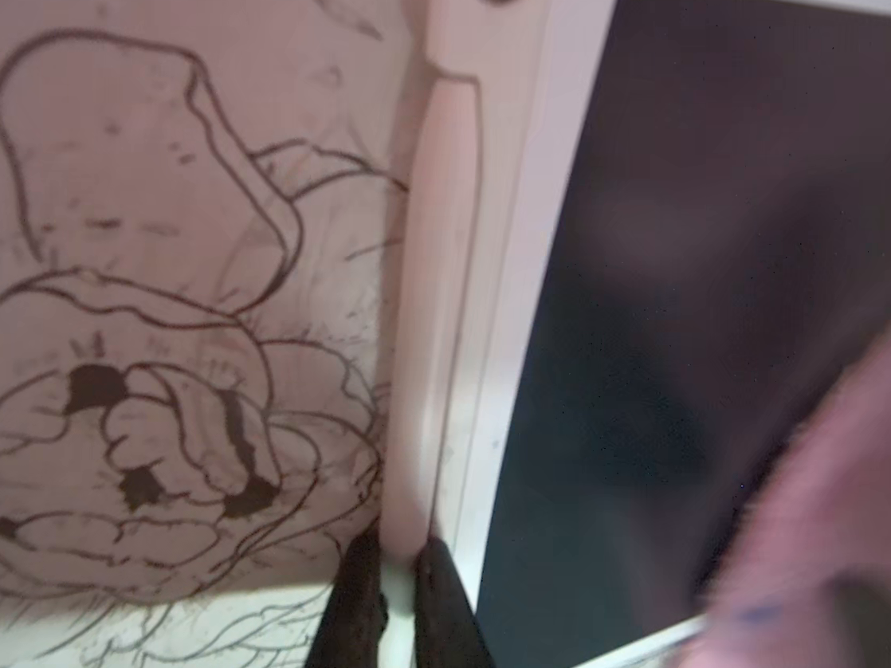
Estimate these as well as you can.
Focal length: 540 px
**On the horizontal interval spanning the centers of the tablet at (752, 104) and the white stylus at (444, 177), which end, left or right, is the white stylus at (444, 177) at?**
Left.

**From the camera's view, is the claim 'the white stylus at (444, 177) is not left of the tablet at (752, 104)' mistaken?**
Yes.

